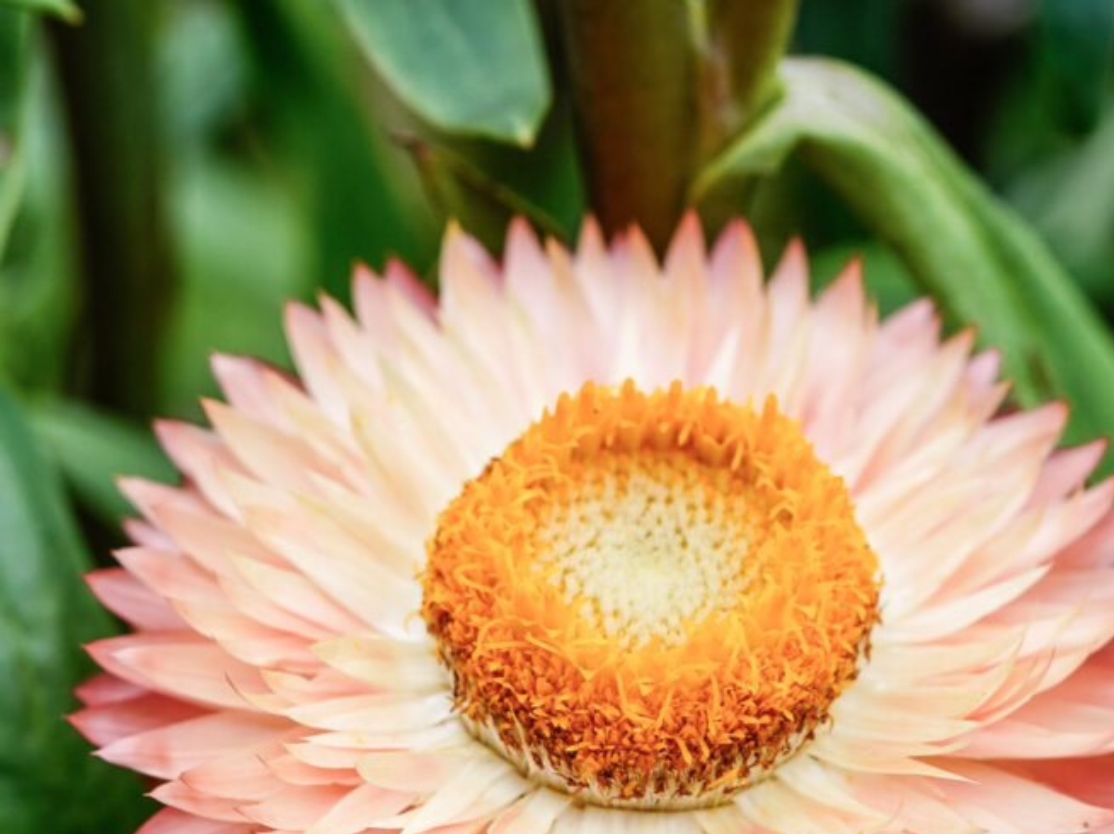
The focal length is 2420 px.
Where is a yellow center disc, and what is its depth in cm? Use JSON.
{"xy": [651, 594], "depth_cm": 12.7}
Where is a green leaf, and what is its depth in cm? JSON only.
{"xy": [1053, 365], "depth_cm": 14.4}
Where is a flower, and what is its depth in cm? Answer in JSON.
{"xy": [629, 703], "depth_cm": 12.0}
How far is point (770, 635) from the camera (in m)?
0.122
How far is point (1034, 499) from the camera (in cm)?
12.8
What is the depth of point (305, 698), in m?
0.120
